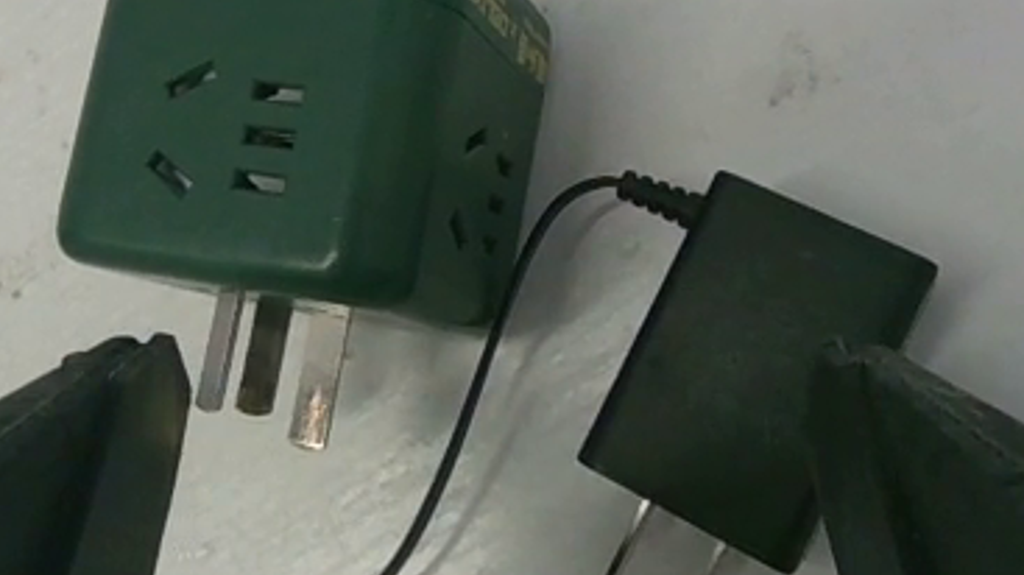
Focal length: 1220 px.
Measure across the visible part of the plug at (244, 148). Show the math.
Real size: about 7.1 cm
Endpoints: (81, 110), (521, 213)
Size in pixels = sqrt((521 - 81)^2 + (213 - 110)^2) = 452 px
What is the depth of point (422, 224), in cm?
16.8
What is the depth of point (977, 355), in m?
0.188
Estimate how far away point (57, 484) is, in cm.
11.1
